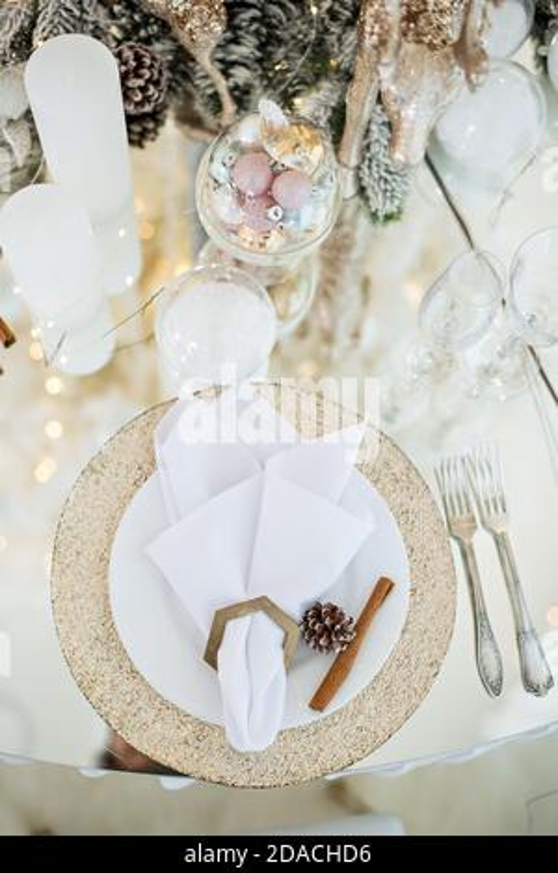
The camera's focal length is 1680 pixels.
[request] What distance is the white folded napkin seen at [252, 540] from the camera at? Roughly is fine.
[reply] approximately 1.3 meters
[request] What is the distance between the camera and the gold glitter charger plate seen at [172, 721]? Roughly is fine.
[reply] approximately 1.3 meters
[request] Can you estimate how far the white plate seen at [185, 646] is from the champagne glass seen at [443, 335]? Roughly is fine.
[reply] approximately 0.4 meters
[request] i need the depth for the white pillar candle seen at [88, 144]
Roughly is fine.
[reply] approximately 1.4 meters
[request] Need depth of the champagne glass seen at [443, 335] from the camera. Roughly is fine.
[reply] approximately 1.4 meters
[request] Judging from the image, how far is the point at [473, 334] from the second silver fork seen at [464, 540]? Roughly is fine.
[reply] approximately 0.2 meters
